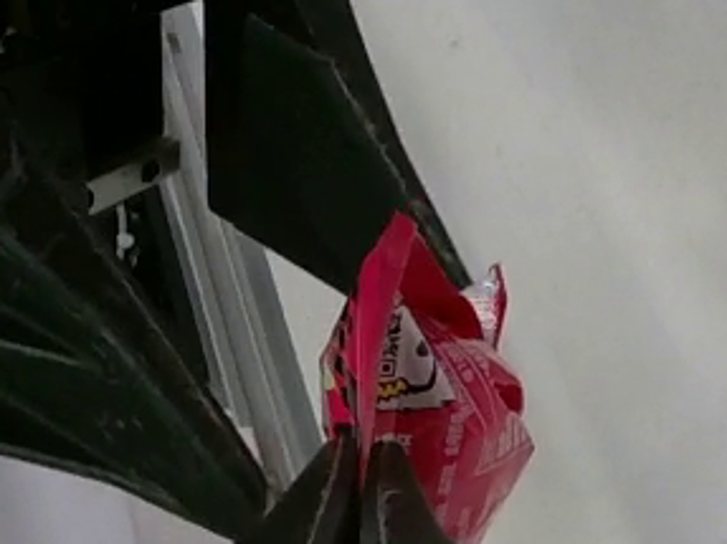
How far off is the surface at (599,54) from whoever took this picture? (in centimetres) Answer in a sentence.
The surface at (599,54) sits 36.3cm from the camera.
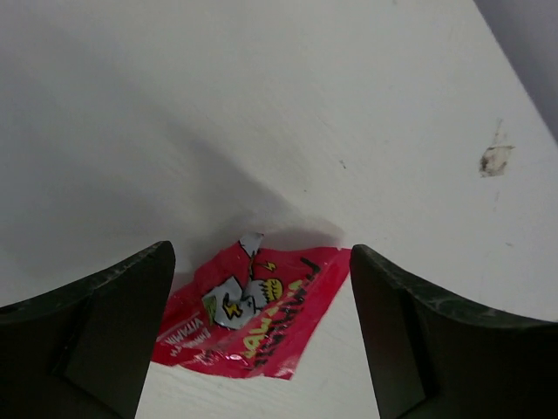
How far off is the surface at (180,222) from whoever took this picture? (in centimetres) Answer in a sentence.
The surface at (180,222) sits 16.2cm from the camera.
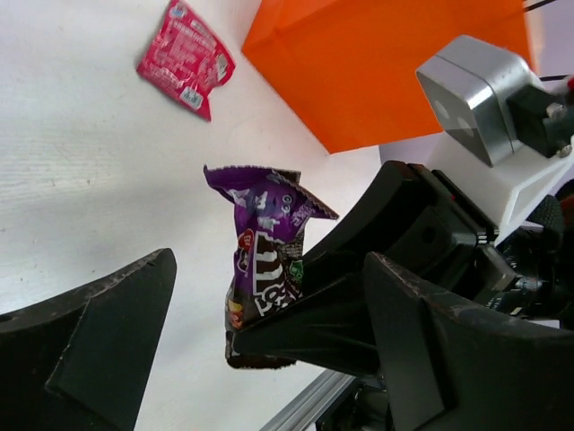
How far off is the surface at (488,197) from whoever took this picture? (in centimetres) Answer in a sentence.
The surface at (488,197) sits 15.4cm from the camera.
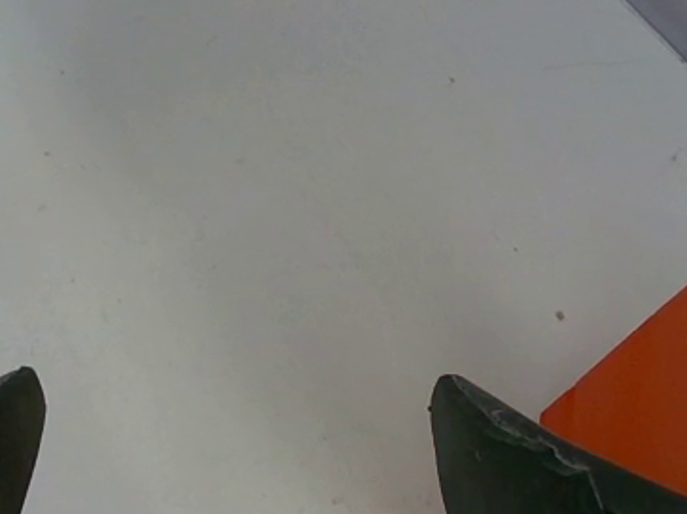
How far off is the surface at (84,259) from whoever took this picture? (in centimetres) Answer in a sentence.
The surface at (84,259) sits 51.5cm from the camera.
